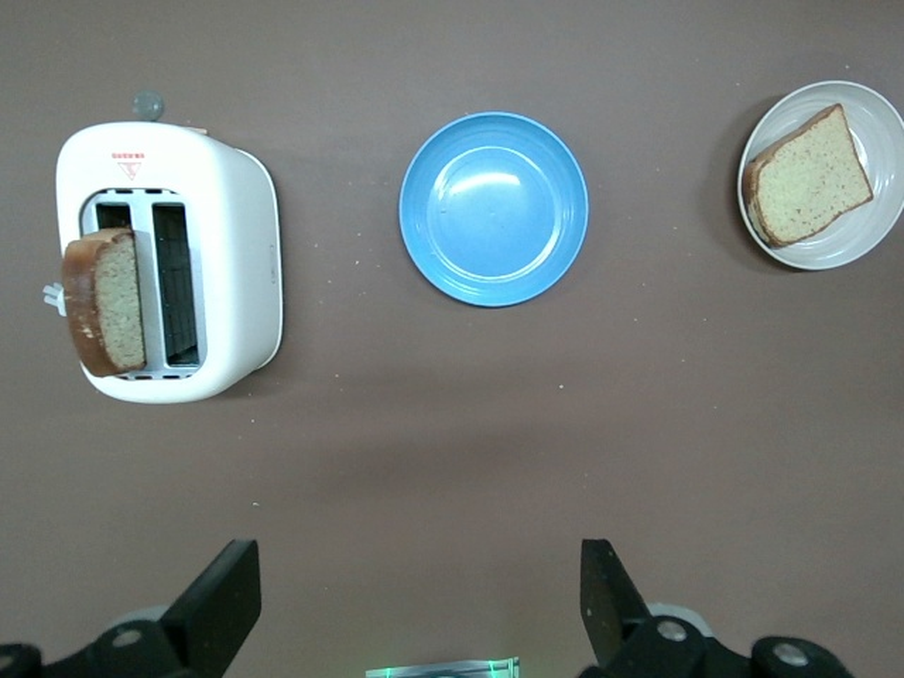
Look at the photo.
Input: The toaster should sit in the middle of the final image. Adding canvas is not allowed, only trimming: which side, right or left?
Output: Right
Input: Swinging the camera right or left: which one points it more away from the toaster?
Output: Right
